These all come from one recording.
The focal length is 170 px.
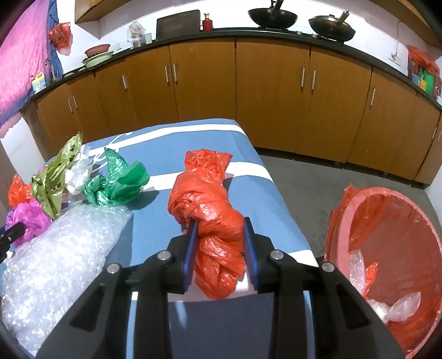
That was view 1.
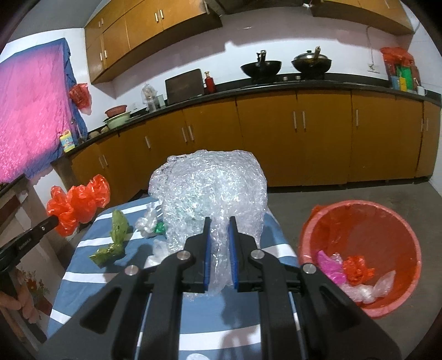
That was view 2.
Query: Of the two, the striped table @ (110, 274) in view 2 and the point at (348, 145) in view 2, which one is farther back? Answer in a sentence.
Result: The point at (348, 145) in view 2 is deeper.
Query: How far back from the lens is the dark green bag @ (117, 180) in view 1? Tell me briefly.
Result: Looks like 6.0 inches.
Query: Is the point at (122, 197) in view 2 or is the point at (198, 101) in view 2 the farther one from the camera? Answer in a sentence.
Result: That would be the point at (122, 197) in view 2.
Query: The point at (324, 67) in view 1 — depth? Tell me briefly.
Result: Roughly 24.1 inches from the viewpoint.
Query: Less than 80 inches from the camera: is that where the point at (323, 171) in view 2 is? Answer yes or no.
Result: Yes
